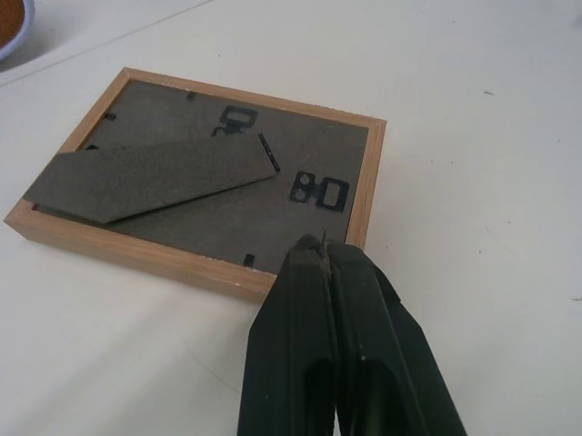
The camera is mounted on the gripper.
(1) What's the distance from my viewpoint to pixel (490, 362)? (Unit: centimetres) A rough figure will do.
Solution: 15 cm
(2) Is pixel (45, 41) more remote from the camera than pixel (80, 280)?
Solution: Yes
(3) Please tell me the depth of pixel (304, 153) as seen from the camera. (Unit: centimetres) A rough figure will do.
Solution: 17 cm
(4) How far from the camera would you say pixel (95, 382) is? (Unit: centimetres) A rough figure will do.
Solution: 13 cm
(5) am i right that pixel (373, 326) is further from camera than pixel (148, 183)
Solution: No
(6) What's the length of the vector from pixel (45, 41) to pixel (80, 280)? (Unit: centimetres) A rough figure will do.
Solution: 20 cm
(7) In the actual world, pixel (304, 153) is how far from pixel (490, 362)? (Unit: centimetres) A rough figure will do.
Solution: 12 cm
